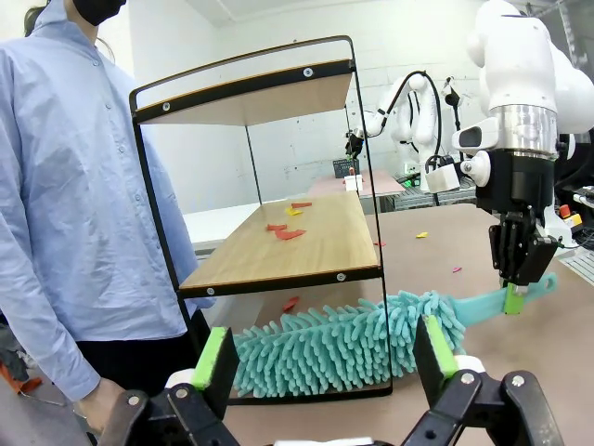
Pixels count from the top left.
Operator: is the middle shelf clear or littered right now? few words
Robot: Littered with small colored scraps
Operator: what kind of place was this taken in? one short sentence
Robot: It's an indoor robotics workspace with white walls.
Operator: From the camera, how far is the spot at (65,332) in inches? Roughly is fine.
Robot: 14 inches
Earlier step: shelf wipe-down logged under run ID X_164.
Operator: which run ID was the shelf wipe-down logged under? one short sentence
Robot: The wipe-down was logged under run ID X_164.
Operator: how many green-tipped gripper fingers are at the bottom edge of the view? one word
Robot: Two
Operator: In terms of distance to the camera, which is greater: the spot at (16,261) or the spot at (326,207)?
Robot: the spot at (326,207)
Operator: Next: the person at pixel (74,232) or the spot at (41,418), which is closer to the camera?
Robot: the person at pixel (74,232)
